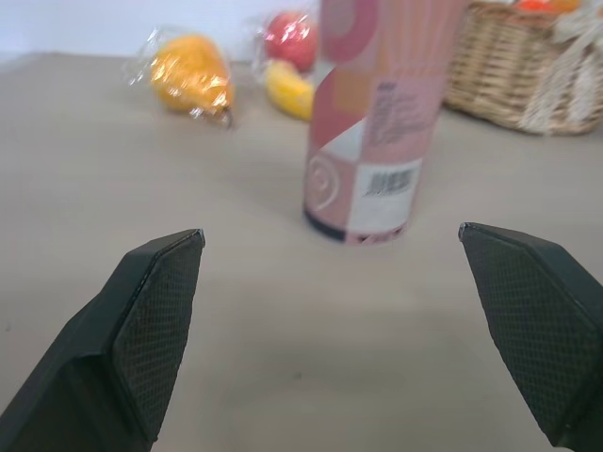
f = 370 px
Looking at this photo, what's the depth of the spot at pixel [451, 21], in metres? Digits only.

0.152

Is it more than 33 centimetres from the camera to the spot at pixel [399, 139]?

no

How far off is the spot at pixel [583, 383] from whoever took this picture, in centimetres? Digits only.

6.1

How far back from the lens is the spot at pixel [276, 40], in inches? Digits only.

18.5

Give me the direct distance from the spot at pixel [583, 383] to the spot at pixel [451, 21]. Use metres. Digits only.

0.144

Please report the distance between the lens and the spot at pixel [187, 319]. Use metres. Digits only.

0.089

